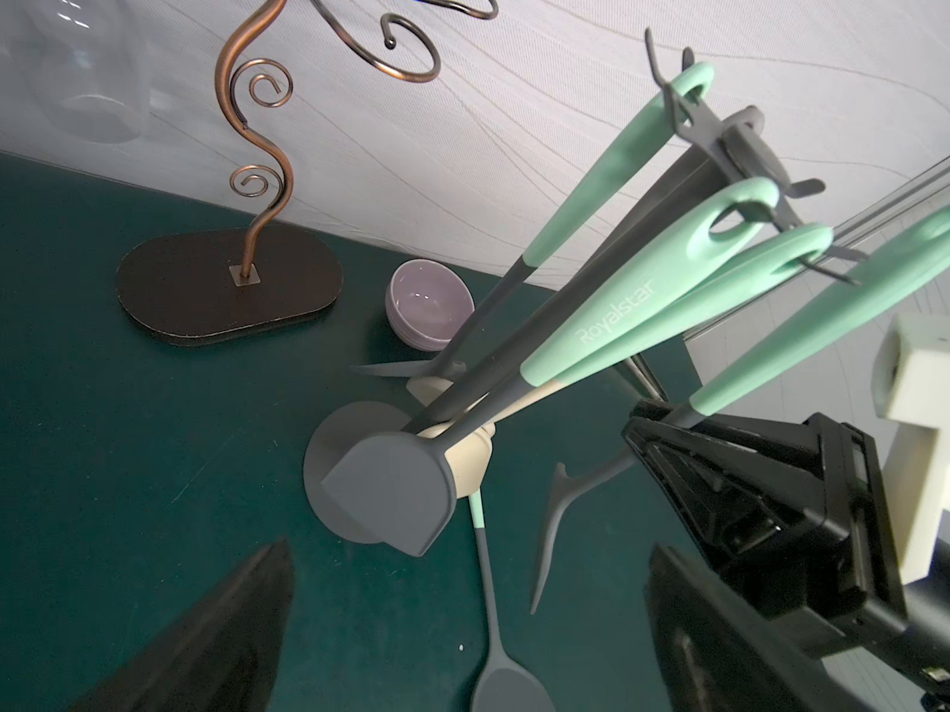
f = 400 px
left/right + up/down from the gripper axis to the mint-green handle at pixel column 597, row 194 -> Right by 0.048m / up by 0.067m
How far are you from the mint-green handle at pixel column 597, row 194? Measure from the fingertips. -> Roughly 0.126m
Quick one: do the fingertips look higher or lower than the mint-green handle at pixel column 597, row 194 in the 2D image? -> Lower
